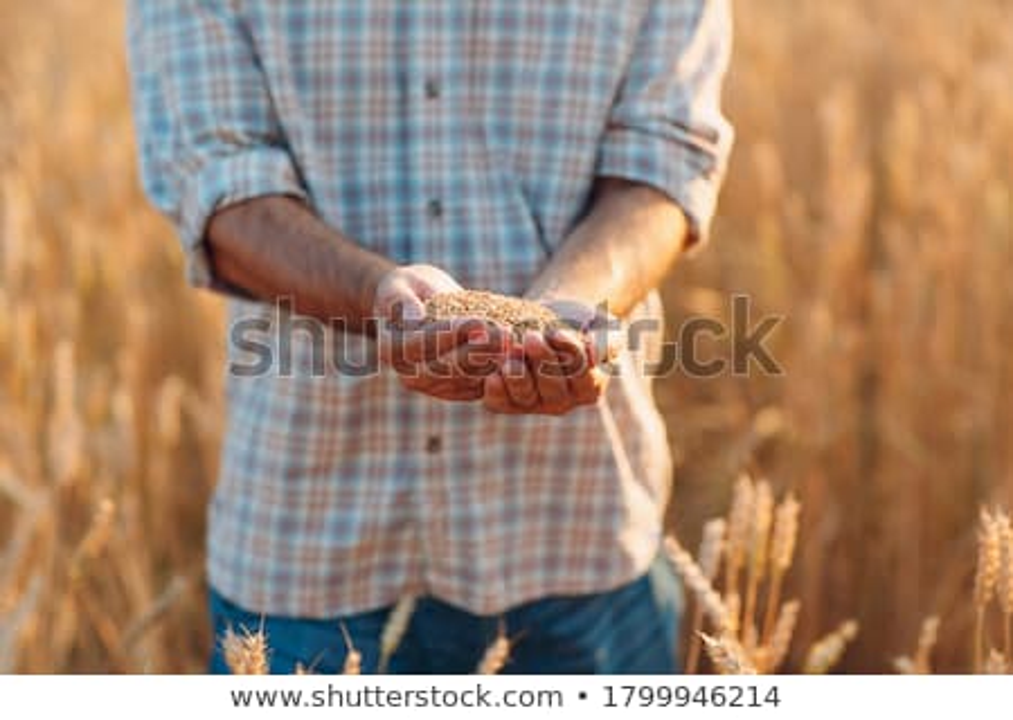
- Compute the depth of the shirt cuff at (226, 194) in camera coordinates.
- 1.84m.
